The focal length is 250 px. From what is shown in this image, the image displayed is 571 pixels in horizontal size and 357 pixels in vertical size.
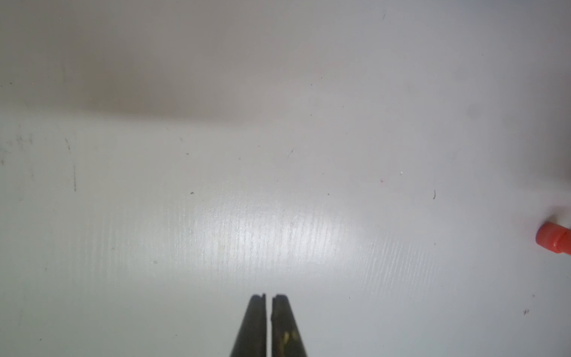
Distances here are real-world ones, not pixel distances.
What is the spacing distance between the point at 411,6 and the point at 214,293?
0.24 metres

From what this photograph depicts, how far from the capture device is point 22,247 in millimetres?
148

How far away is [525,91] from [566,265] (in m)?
0.22

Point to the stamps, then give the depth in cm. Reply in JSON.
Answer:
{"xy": [566, 244], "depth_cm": 28.0}

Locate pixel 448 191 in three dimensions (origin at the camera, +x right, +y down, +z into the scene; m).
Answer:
(0.142, 0.010, 0.233)

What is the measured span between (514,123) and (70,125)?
339mm

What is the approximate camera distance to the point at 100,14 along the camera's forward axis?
0.13 m

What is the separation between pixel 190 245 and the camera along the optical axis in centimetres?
18.0

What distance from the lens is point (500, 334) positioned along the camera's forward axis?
1.045 feet

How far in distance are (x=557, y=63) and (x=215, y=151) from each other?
0.967 feet

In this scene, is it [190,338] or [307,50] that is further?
[190,338]

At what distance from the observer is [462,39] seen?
0.636 feet

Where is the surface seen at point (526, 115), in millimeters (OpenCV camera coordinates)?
(211, -53, 232)

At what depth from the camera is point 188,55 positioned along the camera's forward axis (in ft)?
0.47

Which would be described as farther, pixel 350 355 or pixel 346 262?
pixel 350 355

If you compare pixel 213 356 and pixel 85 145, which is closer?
pixel 85 145

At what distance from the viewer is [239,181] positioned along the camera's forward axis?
0.577ft

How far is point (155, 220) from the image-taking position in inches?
6.59
